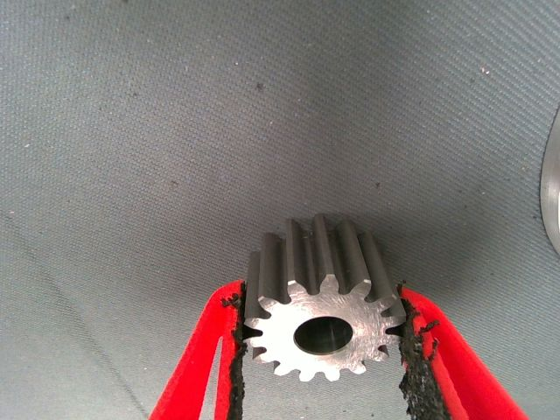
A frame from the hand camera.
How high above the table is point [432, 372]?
Approx. 1.7 inches.
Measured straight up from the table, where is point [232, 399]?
Approx. 1.9 inches.
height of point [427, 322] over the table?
Approx. 1.3 inches.
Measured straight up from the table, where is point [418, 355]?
Approx. 1.5 inches.
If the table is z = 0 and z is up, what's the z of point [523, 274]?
Approx. 0.0 inches.
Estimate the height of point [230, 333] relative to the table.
Approx. 1.3 inches.
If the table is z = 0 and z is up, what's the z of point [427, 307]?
Approx. 1.2 inches.
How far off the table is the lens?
Approx. 3.3 inches.
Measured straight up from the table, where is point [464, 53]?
Approx. 0.0 inches.
